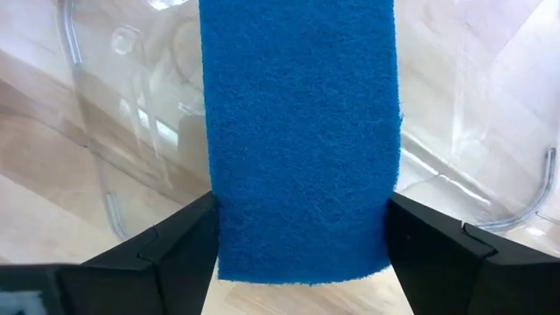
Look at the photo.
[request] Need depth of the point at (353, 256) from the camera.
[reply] 3.8 in.
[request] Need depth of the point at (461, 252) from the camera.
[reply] 2.5 in.
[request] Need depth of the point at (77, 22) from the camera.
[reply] 5.0 in.
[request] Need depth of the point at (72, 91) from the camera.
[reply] 5.3 in.
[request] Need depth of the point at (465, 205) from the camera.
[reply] 5.7 in.
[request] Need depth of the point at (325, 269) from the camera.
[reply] 3.9 in.
